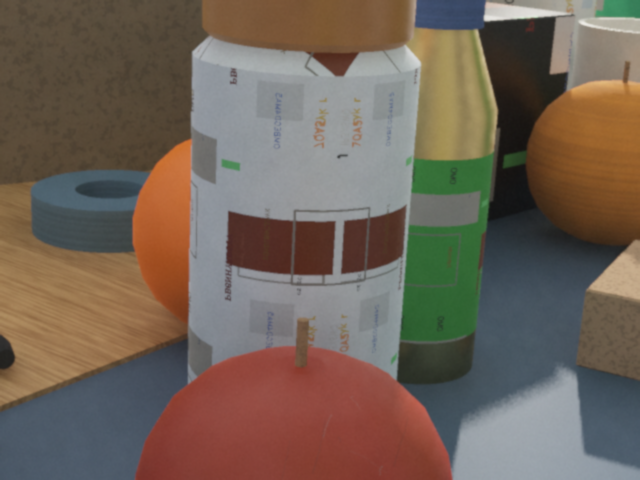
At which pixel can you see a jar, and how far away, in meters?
(301, 177), 0.274 meters

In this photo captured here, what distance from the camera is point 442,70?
34.9cm

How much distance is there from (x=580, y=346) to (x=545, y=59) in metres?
0.208

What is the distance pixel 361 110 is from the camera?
272mm

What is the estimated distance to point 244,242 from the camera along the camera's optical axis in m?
0.282

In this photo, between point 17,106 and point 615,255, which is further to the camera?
point 17,106

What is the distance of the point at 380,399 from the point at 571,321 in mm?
229

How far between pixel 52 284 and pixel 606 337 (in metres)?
0.215

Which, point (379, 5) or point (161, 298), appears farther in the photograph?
point (161, 298)

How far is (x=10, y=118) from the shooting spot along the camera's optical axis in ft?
1.876

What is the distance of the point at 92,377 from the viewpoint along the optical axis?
369mm

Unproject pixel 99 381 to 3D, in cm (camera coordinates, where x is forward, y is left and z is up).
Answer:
(36.6, 7.3, -4.7)

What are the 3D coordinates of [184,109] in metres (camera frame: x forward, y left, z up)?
(0.623, 0.076, 0.073)

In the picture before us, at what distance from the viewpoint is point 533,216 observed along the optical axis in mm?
580

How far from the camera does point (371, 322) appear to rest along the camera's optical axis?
294 millimetres

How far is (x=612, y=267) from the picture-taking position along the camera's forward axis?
41.2cm

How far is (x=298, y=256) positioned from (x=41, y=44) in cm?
33.6

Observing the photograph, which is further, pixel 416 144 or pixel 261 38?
pixel 416 144
